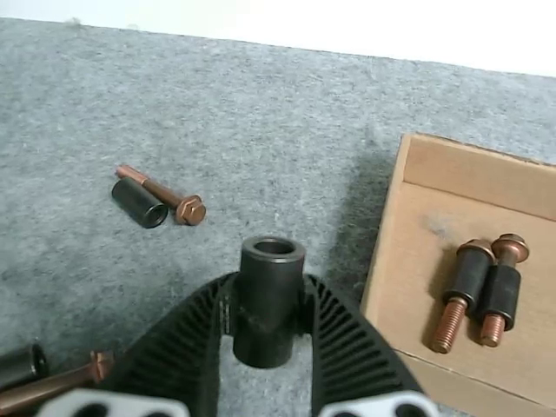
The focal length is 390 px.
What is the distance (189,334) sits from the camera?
0.094m

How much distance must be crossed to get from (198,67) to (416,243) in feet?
0.865

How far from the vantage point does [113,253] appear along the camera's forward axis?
22.4 cm

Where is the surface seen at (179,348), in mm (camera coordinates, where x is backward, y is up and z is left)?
(-89, -32, 24)

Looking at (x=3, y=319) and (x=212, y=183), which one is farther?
(x=212, y=183)

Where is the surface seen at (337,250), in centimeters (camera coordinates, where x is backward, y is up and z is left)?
(-23.9, -2.5, -3.0)

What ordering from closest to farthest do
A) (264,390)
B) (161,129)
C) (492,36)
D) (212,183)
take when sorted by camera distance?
(264,390) → (212,183) → (161,129) → (492,36)

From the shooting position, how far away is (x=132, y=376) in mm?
79

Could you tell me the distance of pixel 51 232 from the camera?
0.231 m

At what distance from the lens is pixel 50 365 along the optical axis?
17.8 cm

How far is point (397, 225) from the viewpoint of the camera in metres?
0.253

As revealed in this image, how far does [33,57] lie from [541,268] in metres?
0.447

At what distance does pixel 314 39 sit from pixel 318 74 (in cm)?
5.7

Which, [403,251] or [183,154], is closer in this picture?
[403,251]

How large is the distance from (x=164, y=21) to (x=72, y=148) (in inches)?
7.92

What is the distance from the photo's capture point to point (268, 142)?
30.7 cm

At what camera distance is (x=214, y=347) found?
0.310 feet

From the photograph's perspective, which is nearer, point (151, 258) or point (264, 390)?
point (264, 390)

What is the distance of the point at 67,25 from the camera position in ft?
1.354

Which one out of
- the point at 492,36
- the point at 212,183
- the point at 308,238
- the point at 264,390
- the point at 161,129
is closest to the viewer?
the point at 264,390

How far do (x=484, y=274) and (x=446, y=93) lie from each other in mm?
231

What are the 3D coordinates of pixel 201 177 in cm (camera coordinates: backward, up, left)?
(-27.3, 2.2, 6.0)

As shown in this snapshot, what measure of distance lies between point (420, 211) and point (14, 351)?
240mm
